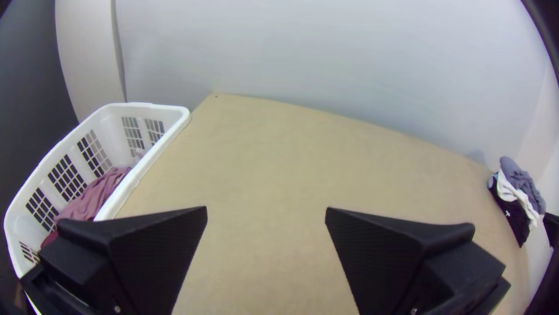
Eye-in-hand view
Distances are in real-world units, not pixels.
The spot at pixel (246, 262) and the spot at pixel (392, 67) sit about 54.7 cm from each other.
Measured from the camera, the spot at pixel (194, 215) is 9.2 cm away.
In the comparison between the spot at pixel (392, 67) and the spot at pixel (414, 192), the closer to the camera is the spot at pixel (414, 192).
